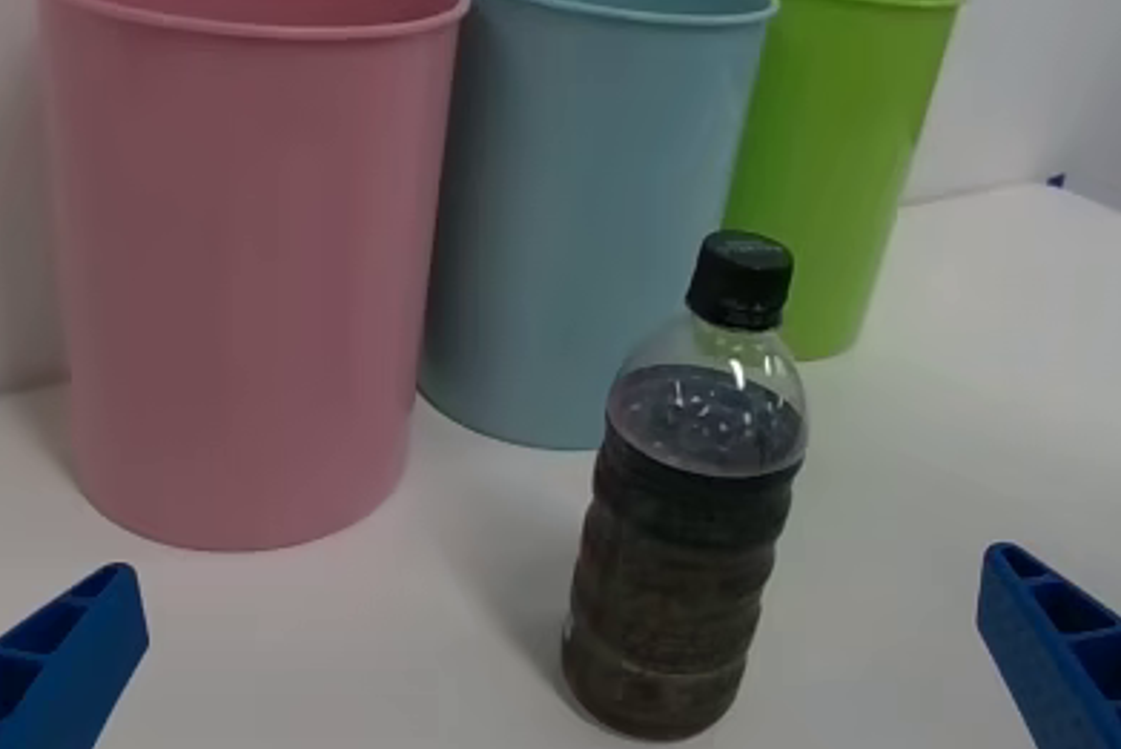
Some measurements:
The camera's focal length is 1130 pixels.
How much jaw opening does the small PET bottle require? 6.7 cm
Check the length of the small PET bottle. 18.2 cm
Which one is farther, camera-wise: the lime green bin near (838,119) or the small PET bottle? the lime green bin
